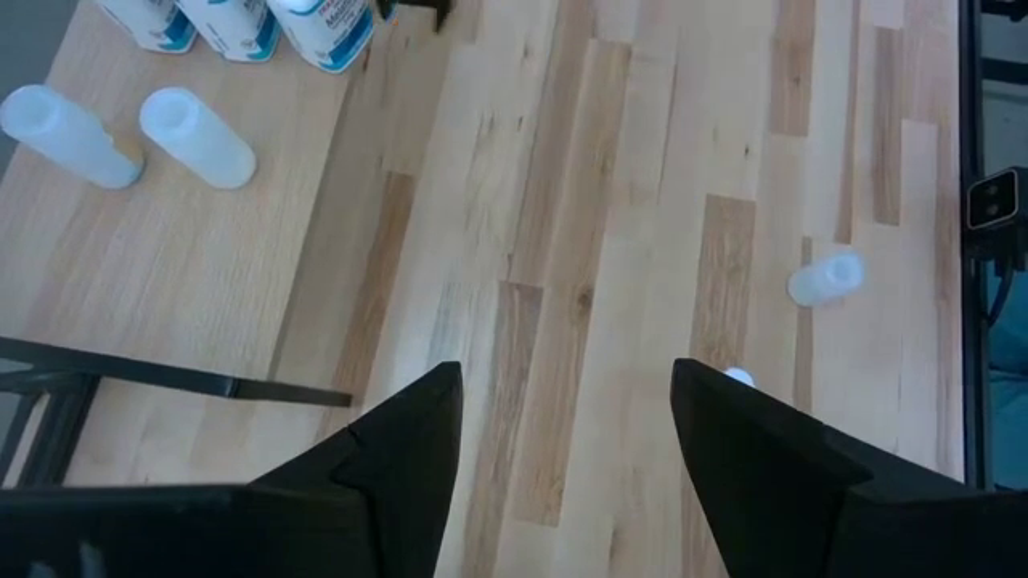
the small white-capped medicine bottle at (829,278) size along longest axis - 6.3 cm
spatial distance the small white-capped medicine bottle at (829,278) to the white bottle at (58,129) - 50.4 cm
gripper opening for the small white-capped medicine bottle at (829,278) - 3.2 cm
